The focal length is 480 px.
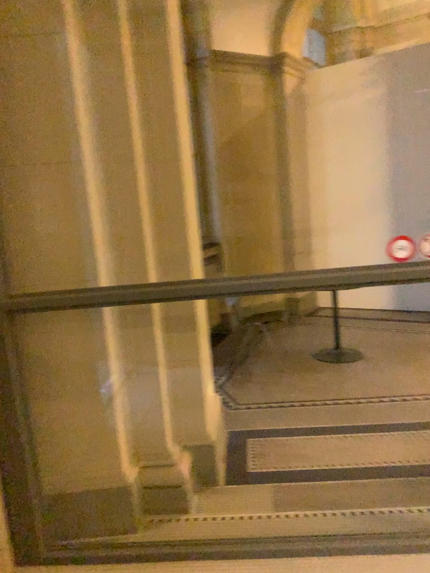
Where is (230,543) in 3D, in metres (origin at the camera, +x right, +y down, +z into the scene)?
(0.07, 1.11, 1.99)

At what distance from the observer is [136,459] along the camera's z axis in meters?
2.36

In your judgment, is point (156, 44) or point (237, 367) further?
point (237, 367)

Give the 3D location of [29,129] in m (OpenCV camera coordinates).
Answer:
(-0.77, -0.62, 1.97)

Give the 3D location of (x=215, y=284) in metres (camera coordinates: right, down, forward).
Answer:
(0.00, 0.02, 1.84)

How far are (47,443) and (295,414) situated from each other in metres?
1.70

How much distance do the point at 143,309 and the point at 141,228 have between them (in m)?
0.39

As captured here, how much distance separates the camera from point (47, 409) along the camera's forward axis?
2146 mm

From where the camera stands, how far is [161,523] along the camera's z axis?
86.1 inches

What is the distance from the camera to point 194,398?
104 inches

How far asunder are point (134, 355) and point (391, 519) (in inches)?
54.3

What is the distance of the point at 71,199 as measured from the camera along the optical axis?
79.5 inches

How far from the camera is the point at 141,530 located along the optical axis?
6.99 ft

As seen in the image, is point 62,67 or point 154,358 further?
point 154,358

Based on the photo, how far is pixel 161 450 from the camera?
245cm

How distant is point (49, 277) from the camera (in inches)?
81.0

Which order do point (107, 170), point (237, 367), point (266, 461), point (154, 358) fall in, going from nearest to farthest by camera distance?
point (107, 170), point (154, 358), point (266, 461), point (237, 367)

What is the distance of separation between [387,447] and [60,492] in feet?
5.79

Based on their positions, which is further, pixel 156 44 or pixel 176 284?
pixel 156 44

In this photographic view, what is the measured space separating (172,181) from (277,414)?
179cm

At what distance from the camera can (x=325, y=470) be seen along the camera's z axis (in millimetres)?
2549

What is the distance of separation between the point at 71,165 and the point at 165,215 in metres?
0.55

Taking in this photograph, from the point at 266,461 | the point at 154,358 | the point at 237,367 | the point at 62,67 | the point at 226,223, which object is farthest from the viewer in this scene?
the point at 237,367
